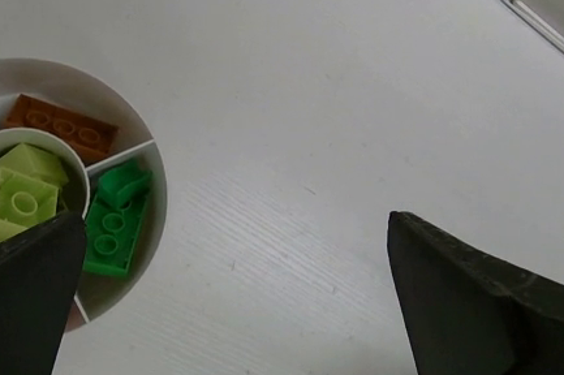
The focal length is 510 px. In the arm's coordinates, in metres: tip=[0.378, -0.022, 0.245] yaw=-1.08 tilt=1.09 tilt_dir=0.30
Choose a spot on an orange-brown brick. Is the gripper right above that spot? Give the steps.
Orange-brown brick: at (87, 134)
Where the gripper would land: (154, 237)
Offset right in the picture ≈ -0.036 m
Offset up in the picture ≈ 0.066 m
Picture right, in the arm's axes = (cos(yaw), sin(yaw)) = (cos(-1.08), sin(-1.08)) = (0.471, -0.882)
Picture up, in the arm's axes = (-sin(yaw), cos(yaw)) = (0.882, 0.471)
Move = offset right · picture right + offset up · picture up = -0.036 · (0.471, -0.882) + 0.066 · (0.882, 0.471) = (0.041, 0.063) m
Target = tip + move = (0.378, -0.022) + (0.041, 0.063) = (0.419, 0.041) m
Distance to move = √(0.041² + 0.063²) = 0.075 m
Lined up (within 0.02 m)? 0.075 ≥ 0.02, so no
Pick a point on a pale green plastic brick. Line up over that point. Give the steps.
Pale green plastic brick: at (16, 202)
Where the gripper would land: (154, 237)
Offset right in the picture ≈ -0.071 m
Offset up in the picture ≈ 0.016 m
Picture right, in the arm's axes = (cos(yaw), sin(yaw)) = (cos(-1.08), sin(-1.08)) = (0.471, -0.882)
Picture up, in the arm's axes = (-sin(yaw), cos(yaw)) = (0.882, 0.471)
Move = offset right · picture right + offset up · picture up = -0.071 · (0.471, -0.882) + 0.016 · (0.882, 0.471) = (-0.019, 0.070) m
Target = tip + move = (0.378, -0.022) + (-0.019, 0.070) = (0.359, 0.048) m
Distance to move = √((-0.019)² + 0.070²) = 0.073 m
Lined up to begin with (within 0.02 m)? 0.073 ≥ 0.02, so no
